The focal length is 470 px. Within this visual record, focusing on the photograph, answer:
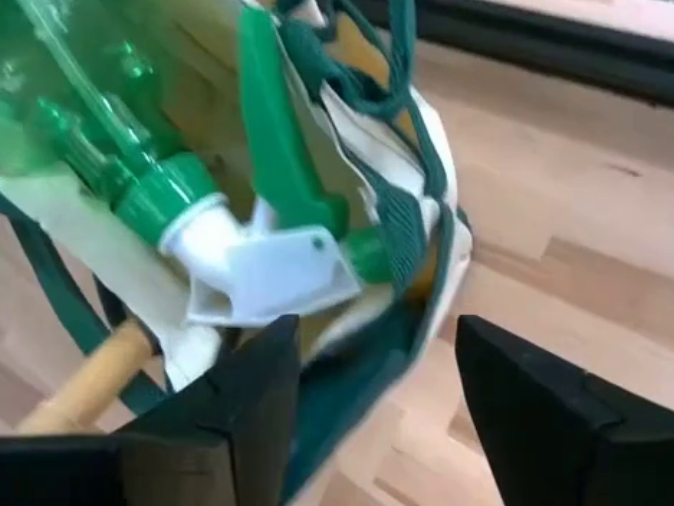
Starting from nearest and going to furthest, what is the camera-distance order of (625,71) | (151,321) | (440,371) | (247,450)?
(247,450) < (151,321) < (625,71) < (440,371)

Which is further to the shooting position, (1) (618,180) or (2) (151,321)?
(1) (618,180)

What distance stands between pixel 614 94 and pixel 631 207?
0.174 ft

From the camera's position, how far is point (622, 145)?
209 mm

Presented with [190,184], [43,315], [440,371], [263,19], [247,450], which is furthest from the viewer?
[43,315]

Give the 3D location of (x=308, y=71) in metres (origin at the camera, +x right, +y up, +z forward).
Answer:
(-0.007, 0.045, 0.116)

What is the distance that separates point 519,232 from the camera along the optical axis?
227 mm

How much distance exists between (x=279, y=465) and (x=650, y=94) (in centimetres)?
22.1

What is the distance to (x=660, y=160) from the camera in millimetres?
203

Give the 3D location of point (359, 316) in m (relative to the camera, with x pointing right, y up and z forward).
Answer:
(0.007, -0.018, 0.135)

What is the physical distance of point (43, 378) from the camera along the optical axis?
1.208 ft

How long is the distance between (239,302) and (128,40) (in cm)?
8.9

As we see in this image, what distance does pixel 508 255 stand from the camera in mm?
230

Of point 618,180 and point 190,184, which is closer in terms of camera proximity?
point 190,184

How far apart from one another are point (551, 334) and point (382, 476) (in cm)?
11.8

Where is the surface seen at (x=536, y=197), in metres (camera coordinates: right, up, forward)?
(0.097, 0.027, 0.224)

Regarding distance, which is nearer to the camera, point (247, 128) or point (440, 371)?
point (247, 128)

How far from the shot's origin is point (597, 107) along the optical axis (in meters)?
0.214

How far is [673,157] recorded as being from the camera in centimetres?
20.1

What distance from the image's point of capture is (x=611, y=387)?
0.069 metres

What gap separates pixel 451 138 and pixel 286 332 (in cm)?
18.0

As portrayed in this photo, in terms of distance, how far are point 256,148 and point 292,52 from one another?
0.025 m

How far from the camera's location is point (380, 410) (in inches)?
10.05
